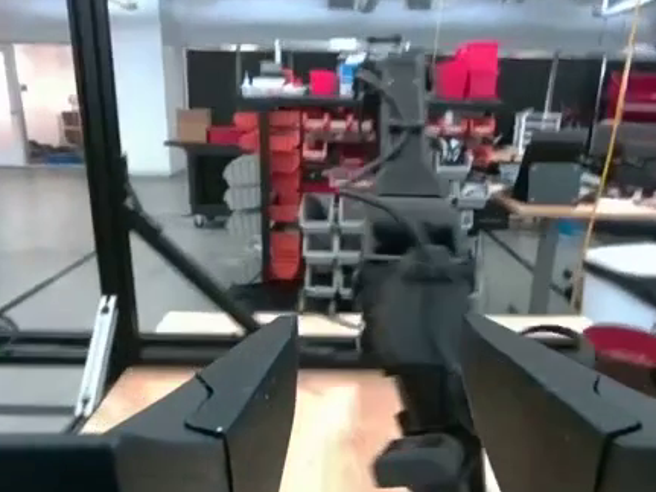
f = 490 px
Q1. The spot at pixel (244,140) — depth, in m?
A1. ~2.66 m

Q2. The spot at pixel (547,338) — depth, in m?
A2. ~0.75 m

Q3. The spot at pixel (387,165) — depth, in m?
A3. ~0.42 m

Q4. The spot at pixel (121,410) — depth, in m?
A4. ~0.60 m

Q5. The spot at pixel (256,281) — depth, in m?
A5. ~2.83 m

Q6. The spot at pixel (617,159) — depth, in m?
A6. ~2.57 m

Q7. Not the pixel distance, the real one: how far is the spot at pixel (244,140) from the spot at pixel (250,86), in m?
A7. ~0.30 m

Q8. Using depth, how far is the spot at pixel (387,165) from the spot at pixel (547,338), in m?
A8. ~0.49 m

